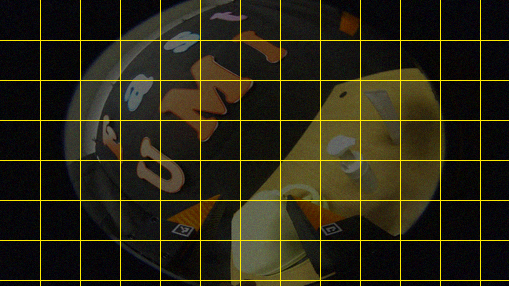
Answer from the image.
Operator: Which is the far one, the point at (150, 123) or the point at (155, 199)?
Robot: the point at (155, 199)
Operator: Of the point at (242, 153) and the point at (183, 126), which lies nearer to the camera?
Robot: the point at (183, 126)
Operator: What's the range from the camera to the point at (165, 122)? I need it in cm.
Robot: approximately 48.7 centimeters
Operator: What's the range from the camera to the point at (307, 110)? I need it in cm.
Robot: approximately 58.9 centimeters
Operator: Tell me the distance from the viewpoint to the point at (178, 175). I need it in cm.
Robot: approximately 55.0 centimeters
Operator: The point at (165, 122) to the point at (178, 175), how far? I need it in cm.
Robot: approximately 30.5 centimeters
